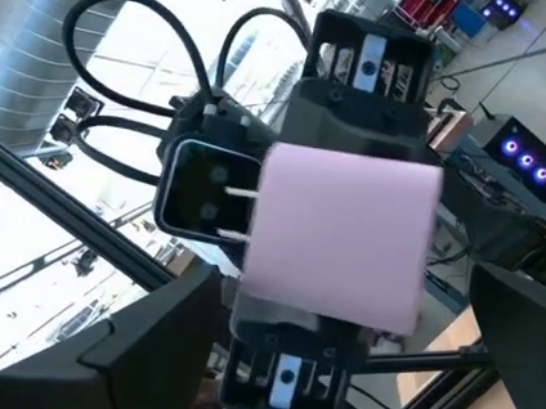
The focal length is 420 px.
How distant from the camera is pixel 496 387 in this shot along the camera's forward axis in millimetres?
548

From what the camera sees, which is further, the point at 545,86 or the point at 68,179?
the point at 68,179

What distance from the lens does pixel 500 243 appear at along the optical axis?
0.508 metres

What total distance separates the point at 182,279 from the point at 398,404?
0.730m

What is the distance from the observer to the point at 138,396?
69 mm

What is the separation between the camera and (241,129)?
215mm

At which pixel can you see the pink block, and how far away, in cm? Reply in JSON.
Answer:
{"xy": [340, 239], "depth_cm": 10.1}

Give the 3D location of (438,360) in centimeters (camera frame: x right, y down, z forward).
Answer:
(23.3, 22.1, 56.6)

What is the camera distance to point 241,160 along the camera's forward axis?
210mm

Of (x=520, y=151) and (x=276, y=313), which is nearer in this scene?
(x=276, y=313)

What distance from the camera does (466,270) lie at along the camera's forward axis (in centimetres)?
211.7

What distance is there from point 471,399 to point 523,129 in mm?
2113

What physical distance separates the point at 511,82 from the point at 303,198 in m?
4.942

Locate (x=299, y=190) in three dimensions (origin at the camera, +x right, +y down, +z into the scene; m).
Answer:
(0.007, -0.003, 0.104)

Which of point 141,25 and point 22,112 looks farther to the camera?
point 141,25

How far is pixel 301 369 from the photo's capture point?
0.618ft

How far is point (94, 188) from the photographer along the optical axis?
165.07 inches

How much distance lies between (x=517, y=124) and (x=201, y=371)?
2.583m
